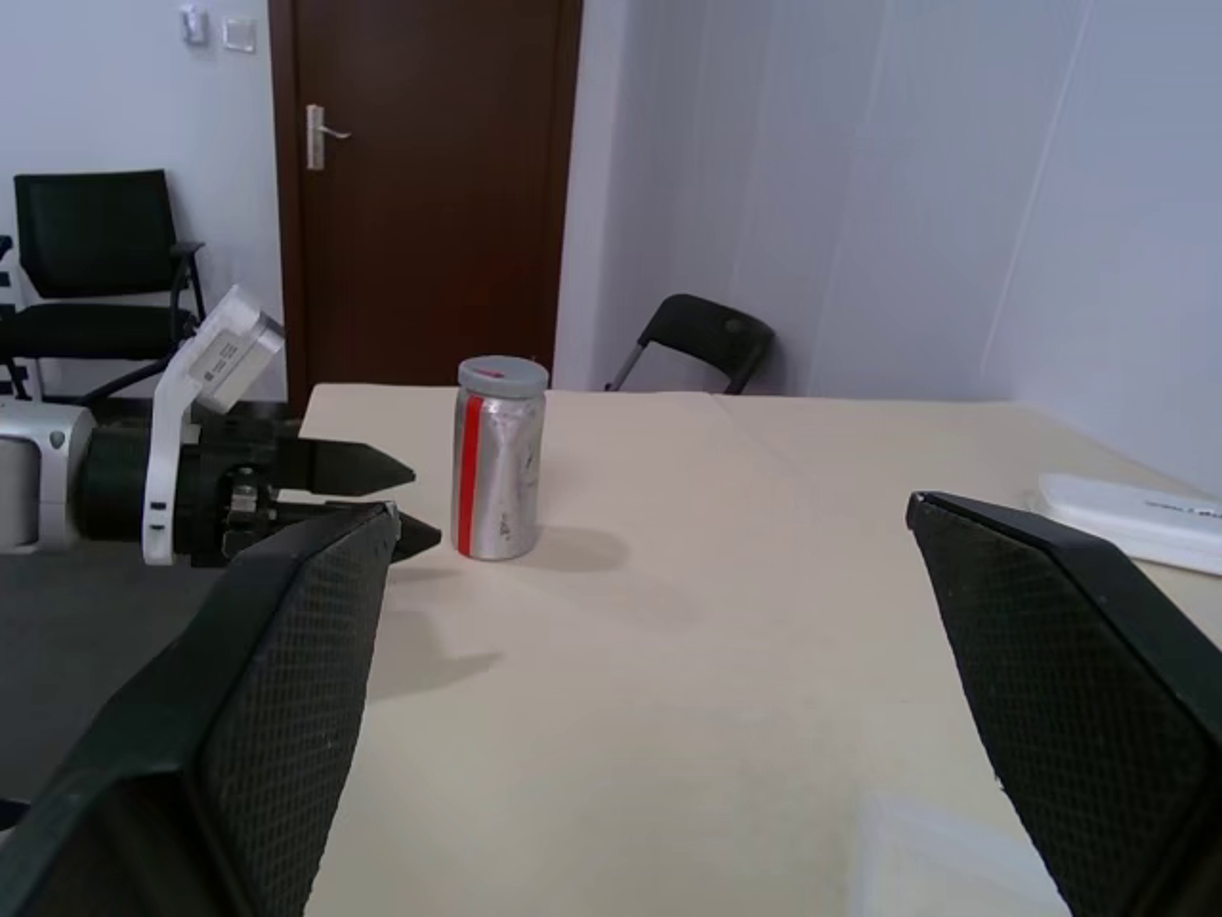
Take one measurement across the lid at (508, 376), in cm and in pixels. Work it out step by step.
Actual size ≈ 4.8 cm
Edges: (458, 371), (547, 381)
Apparent size = √((547 - 458)² + (381 - 371)²) = 90 px
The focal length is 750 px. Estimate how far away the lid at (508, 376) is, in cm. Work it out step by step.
Distance = focal length × actual size / apparent size = 750 × 4.8 / 90 = 40.0 cm
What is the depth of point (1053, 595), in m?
0.072
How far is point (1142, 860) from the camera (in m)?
0.061
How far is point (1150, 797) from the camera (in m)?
0.061
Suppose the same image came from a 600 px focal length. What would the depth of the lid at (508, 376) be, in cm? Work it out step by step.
Distance = focal length × actual size / apparent size = 600 × 4.8 / 90 = 32.0 cm
